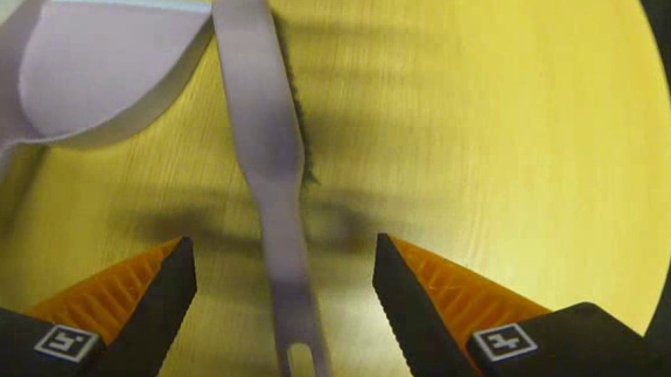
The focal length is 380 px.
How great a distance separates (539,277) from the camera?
205 millimetres

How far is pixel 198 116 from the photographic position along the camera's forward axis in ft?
0.66

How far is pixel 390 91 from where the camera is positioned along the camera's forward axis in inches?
8.19

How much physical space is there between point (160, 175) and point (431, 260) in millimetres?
156

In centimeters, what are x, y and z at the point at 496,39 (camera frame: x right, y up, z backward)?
(11.0, 10.3, -21.1)

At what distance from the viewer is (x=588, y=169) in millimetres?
210

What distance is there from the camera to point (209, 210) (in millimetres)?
200

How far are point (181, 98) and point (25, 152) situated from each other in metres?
0.13

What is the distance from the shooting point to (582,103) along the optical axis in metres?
0.21

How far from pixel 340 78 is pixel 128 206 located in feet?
0.50

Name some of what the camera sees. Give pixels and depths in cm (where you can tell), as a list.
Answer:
- matching long-handled broom [266, 146]
- yellow wooden desktop [461, 88]: 21.0 cm

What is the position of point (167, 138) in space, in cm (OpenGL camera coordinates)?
(-9.8, 3.1, -20.1)

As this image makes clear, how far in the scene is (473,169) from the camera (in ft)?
0.68

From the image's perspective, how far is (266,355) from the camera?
0.647 feet

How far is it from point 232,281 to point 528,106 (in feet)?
0.69
